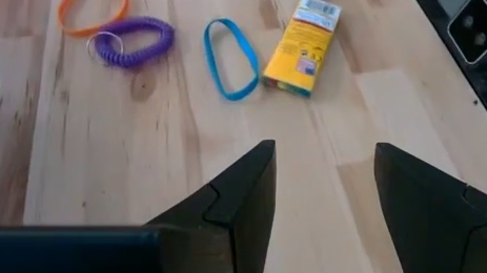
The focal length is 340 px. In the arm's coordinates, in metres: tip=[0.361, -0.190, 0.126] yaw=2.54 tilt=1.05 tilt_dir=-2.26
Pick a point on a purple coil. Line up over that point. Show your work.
Purple coil: pixel (133, 43)
Going straight down, the gripper lands at: (284, 255)
Gap right in the picture ≈ -0.119 m
Gap up in the picture ≈ 0.142 m
Picture right, in the arm's axes = (cos(yaw), sin(yaw)) = (cos(2.54), sin(2.54)) = (-0.824, 0.566)
Picture up, in the arm's axes = (-sin(yaw), cos(yaw)) = (-0.566, -0.824)
Move = gap right * picture right + gap up * picture up = -0.119 * (-0.824, 0.566) + 0.142 * (-0.566, -0.824) = (0.018, -0.184) m
Target = tip + move = (0.361, -0.190) + (0.018, -0.184) = (0.379, -0.374) m
Length of the move = sqrt(0.018^2 + (-0.184)^2) = 0.185 m
Lined up to begin with (within 0.02 m)? 0.185 >= 0.02, so no
